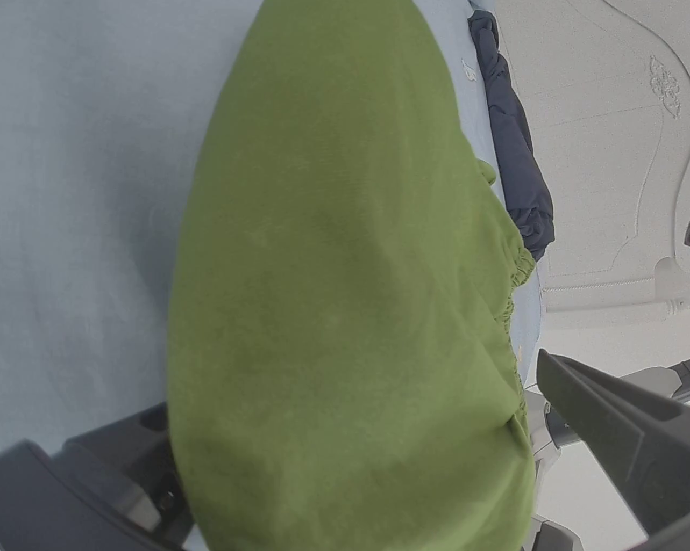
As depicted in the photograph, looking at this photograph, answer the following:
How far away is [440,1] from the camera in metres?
0.26

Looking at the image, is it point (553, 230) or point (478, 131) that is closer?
point (478, 131)

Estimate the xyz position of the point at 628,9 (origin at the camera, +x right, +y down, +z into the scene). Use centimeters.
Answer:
(93.1, -88.9, 34.0)

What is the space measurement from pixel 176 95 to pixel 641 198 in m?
1.00

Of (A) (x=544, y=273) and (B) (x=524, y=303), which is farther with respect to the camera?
(A) (x=544, y=273)

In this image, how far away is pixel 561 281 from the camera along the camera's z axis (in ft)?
2.28

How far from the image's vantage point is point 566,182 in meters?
0.64

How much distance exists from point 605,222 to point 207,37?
0.95m

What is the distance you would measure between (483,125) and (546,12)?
35.05 inches

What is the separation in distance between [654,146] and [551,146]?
0.34m

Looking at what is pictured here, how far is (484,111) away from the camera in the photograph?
384 millimetres

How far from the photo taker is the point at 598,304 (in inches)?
24.56

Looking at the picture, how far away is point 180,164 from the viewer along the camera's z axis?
0.242 ft

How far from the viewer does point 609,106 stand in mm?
500

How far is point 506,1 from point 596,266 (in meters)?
1.09

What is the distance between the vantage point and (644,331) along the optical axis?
531 mm

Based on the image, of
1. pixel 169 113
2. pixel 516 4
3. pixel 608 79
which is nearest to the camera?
pixel 169 113

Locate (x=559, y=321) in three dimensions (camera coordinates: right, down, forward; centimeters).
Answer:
(64.9, 17.4, 71.2)

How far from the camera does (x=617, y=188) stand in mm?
538

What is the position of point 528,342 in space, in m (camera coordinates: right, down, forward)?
(0.397, 0.167, 0.536)

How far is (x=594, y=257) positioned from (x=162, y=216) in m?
0.95

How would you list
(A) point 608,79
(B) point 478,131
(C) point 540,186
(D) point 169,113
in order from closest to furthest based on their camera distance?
(D) point 169,113 < (B) point 478,131 < (C) point 540,186 < (A) point 608,79
